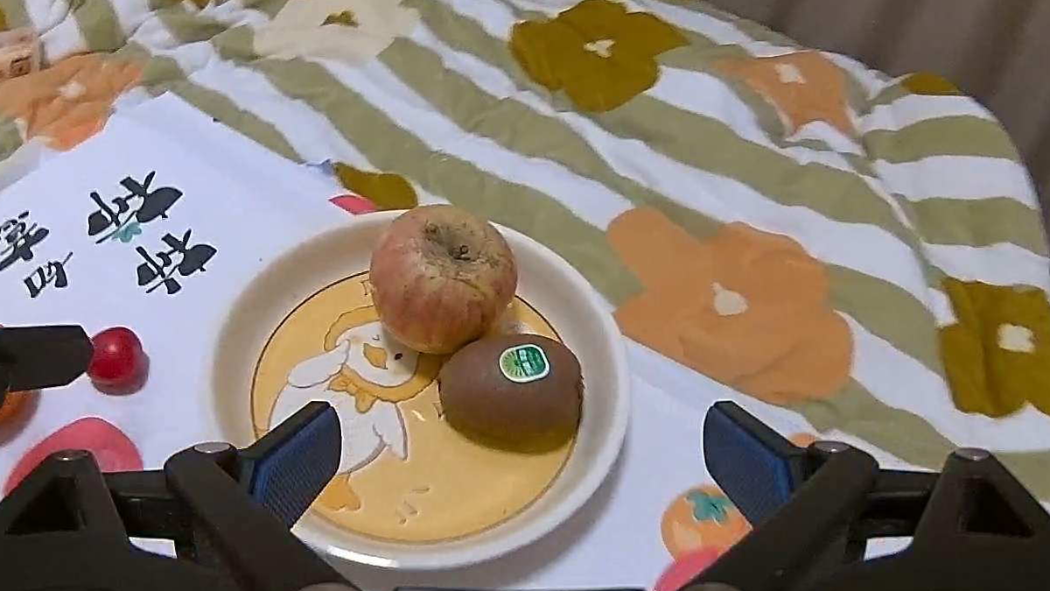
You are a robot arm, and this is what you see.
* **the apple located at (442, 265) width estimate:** 66 mm.
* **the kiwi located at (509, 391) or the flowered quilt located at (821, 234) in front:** The kiwi.
